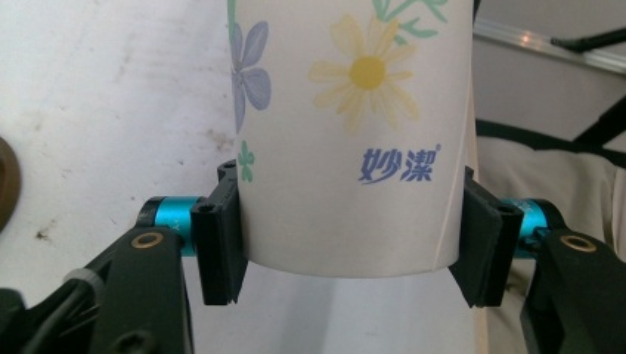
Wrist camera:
Are the camera and pixel (479, 168) more than 30 centimeters apart? Write 1 for yes and 0 for no.
1

Are the camera and the cup at pixel (347, 140) more than 4 centimeters apart? Write 1 for yes and 0 for no.
1

Are the camera and pixel (99, 89) more than 40 centimeters apart? Write 1 for yes and 0 for no.
0

Are the camera and pixel (434, 329) more than 40 centimeters apart? Write 1 for yes and 0 for no.
0

Are the camera and pixel (2, 98) more than 50 centimeters apart? Write 1 for yes and 0 for no.
0

Are the camera and pixel (31, 68) more than 50 centimeters apart? Write 1 for yes and 0 for no.
0

